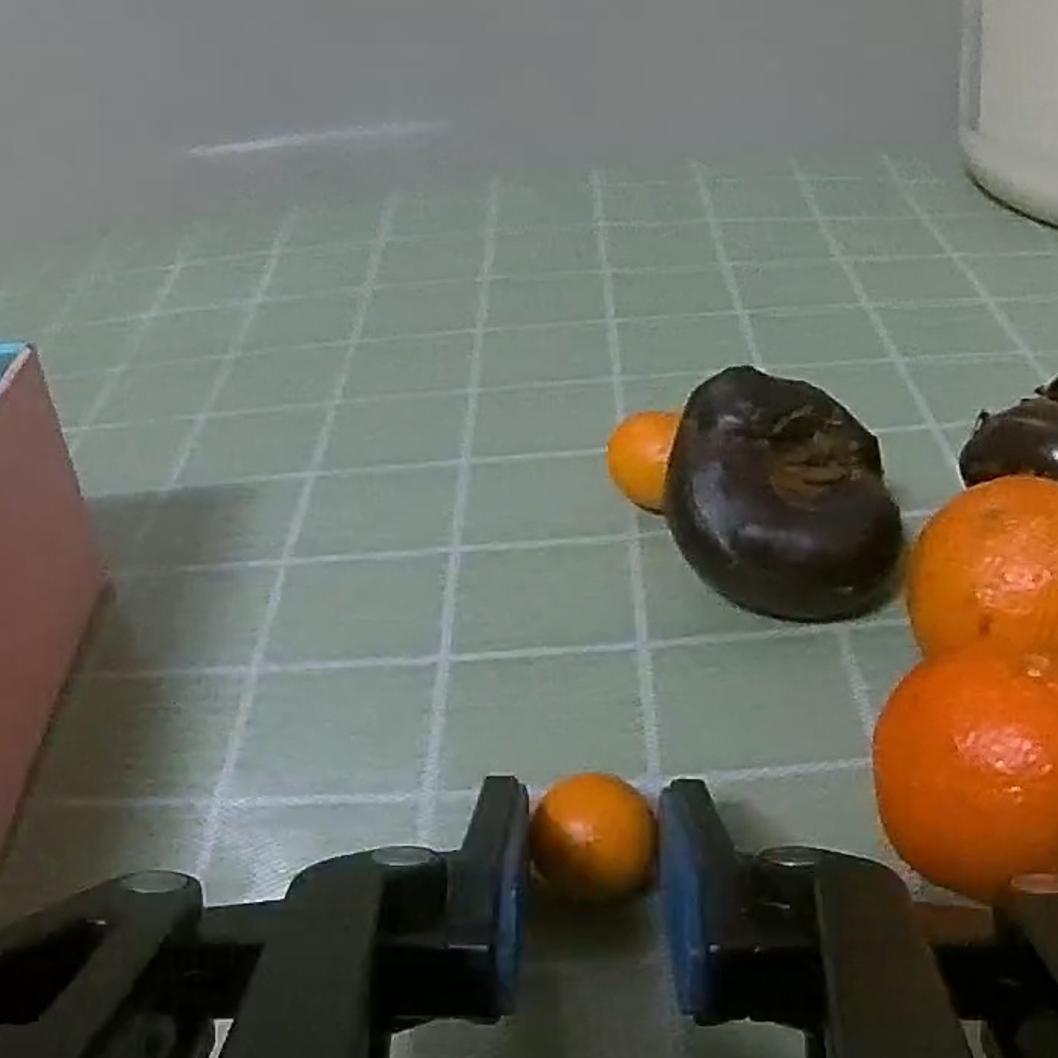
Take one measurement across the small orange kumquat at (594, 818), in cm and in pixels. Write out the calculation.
Actual size ≈ 1.8 cm
Endpoints: (594, 772), (594, 904)
Size in the image = 904 − 772 = 132 px
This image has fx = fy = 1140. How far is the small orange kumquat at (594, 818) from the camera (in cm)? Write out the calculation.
Distance = focal length × actual size ÷ size in the image = 1140 × 1.8 ÷ 132 = 15.5 cm
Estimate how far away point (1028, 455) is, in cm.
19.5
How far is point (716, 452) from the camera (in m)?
0.207
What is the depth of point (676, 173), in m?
0.415
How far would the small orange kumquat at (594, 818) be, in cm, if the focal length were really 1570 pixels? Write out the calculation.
Distance = focal length × actual size ÷ size in the image = 1570 × 1.8 ÷ 132 = 21.4 cm
